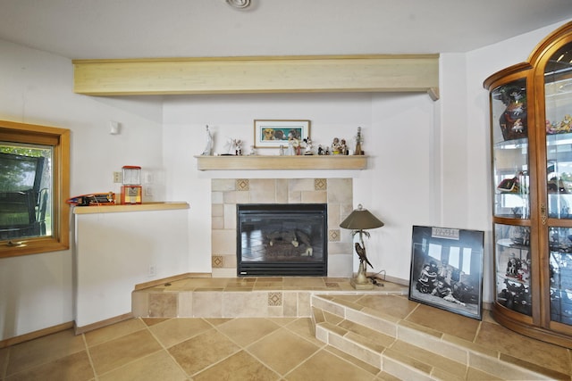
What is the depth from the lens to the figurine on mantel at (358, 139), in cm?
248.0
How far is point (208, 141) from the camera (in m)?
2.535
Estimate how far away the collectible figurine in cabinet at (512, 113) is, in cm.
165.3
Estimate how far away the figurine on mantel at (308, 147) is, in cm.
251.8
